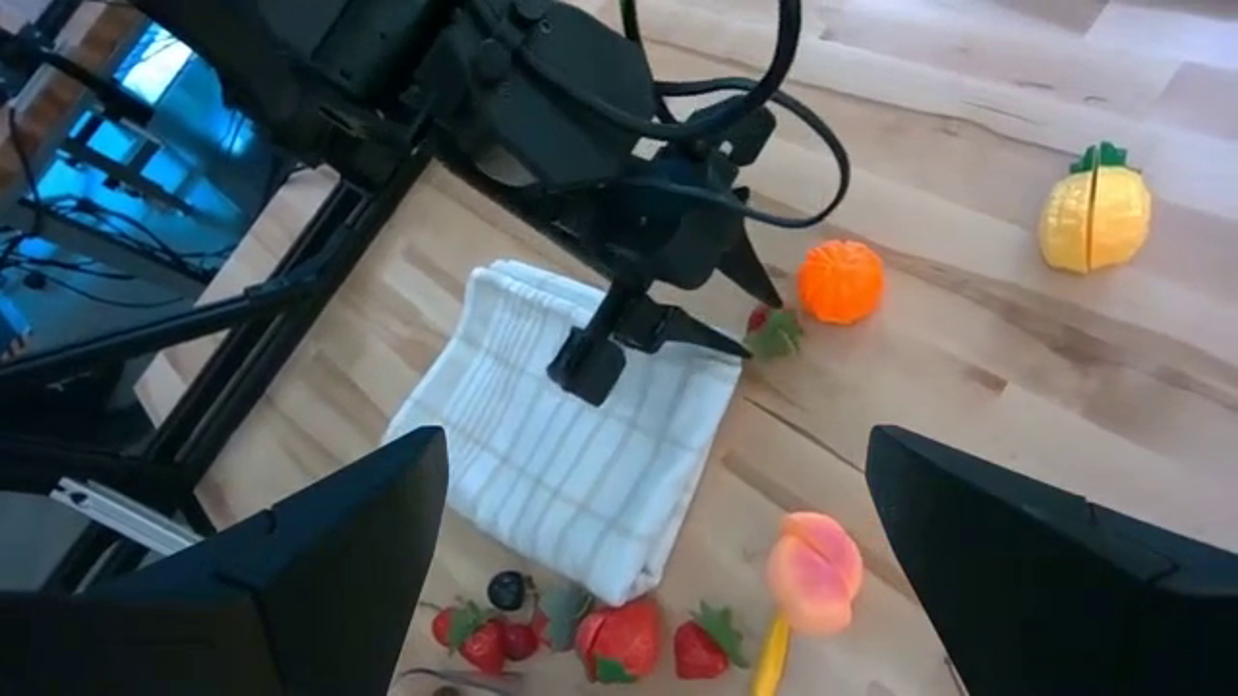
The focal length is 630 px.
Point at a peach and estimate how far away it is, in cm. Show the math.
Position in the image: (815, 569)
Edge pixels: (797, 630), (830, 518)
Apparent size = sqrt((830 - 797)**2 + (630 - 518)**2) = 117 px
Actual size ~ 6.0 cm
Distance from the camera = focal length * actual size / apparent size = 630 * 6.0 / 117 = 32.3 cm
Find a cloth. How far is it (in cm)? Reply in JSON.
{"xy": [573, 472], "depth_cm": 41.0}
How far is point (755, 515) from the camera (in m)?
0.383
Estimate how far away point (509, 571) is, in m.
0.422
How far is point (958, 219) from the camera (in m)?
0.392
